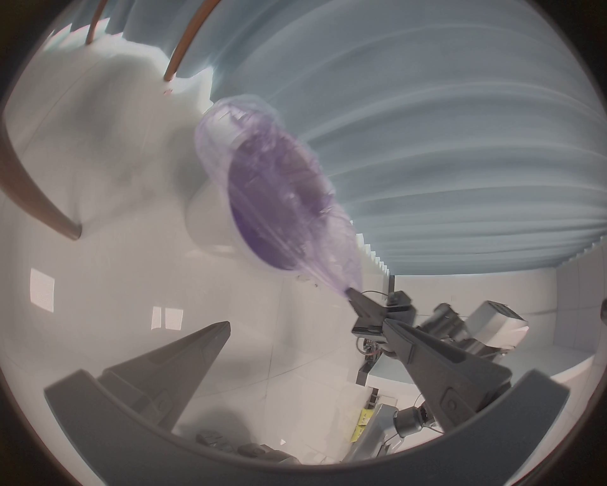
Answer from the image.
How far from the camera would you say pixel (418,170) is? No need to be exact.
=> Maybe 47 centimetres.
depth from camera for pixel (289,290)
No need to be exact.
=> 58 centimetres, roughly.
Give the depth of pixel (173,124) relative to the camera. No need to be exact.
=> I'd say 27 centimetres.
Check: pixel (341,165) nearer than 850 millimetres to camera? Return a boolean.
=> true
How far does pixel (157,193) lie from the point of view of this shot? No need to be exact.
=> Depth: 26 centimetres.
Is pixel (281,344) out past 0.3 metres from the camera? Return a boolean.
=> true
